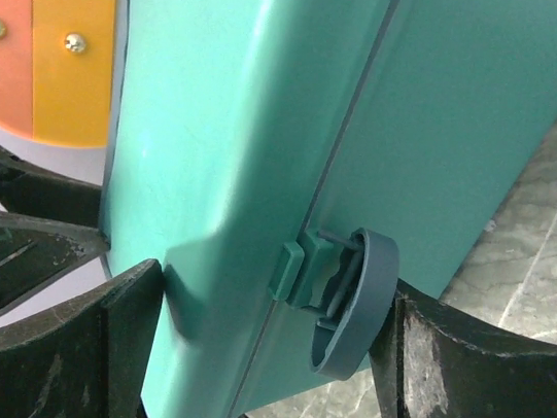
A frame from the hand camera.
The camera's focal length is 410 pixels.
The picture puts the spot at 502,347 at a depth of 6.4 cm.
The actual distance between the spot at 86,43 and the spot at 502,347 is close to 49.7 cm.
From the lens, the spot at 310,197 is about 11.7 cm away.
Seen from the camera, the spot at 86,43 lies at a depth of 44.4 cm.
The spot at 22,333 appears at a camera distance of 8.4 cm.
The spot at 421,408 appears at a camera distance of 8.4 cm.
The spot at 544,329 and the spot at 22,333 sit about 20.4 cm from each other.
